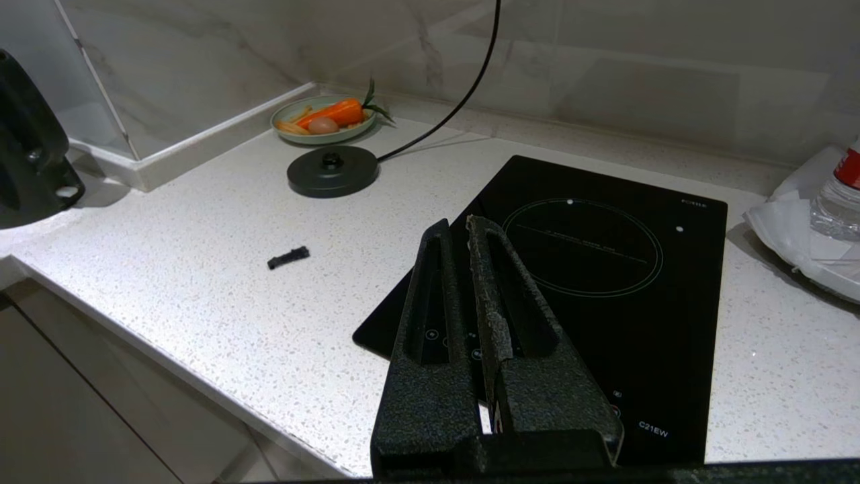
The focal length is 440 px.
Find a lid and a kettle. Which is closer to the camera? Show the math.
Lid: pixel (332, 170), depth: about 66.1 cm
Kettle: pixel (43, 189), depth: about 60.0 cm
Depths: 60.0 < 66.1
Closer to the camera: kettle
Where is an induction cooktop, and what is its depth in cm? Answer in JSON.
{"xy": [616, 239], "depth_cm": 52.7}
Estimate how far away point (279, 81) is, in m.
0.83
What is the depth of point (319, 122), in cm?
75.5
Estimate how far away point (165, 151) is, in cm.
67.6
